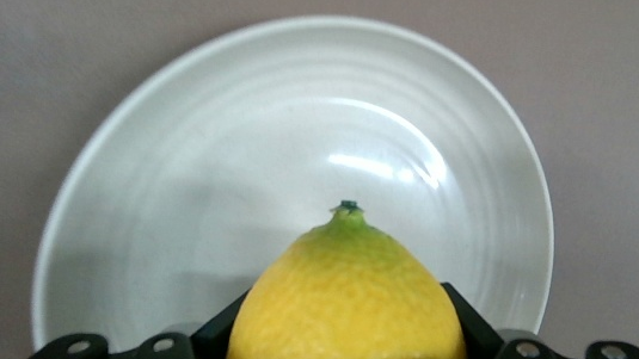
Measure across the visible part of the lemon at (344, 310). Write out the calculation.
Actual span: about 5.3 cm
Opposite edges: (239, 310), (454, 310)
Span in the image = 454 - 239 = 215 px
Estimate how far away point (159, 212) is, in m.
0.164
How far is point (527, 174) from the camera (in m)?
0.201
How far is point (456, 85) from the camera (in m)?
0.190
